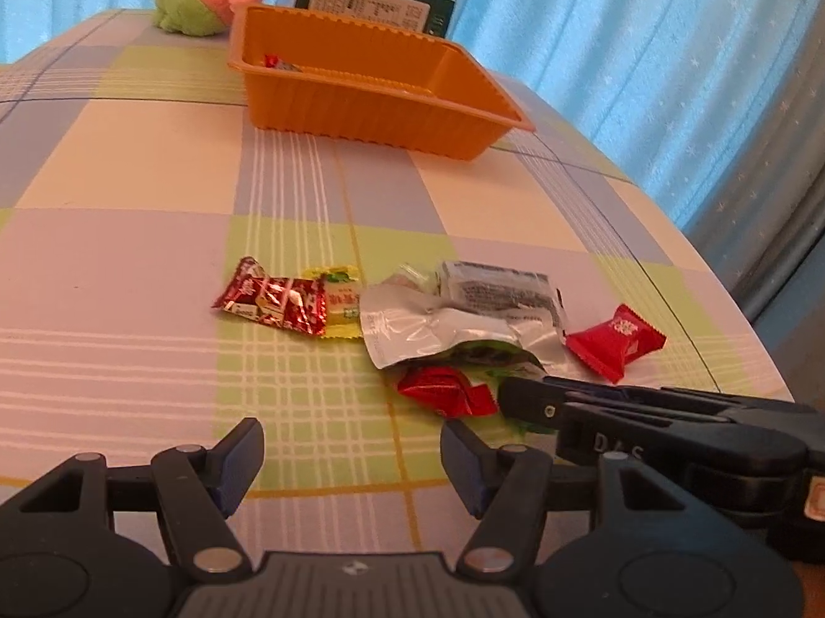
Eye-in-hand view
Splitting the picture with one vertical line so the dark red foil candy at column 443, row 388 and the red snack packet at column 622, row 338 land on different sides, which side gets the red snack packet at column 622, row 338: right or left? -> right
In photo terms, if a rope tied to the red snack packet at column 622, row 338 is pulled leftwards, does the red snack packet at column 622, row 338 move away from the centre or toward the centre? -> toward the centre
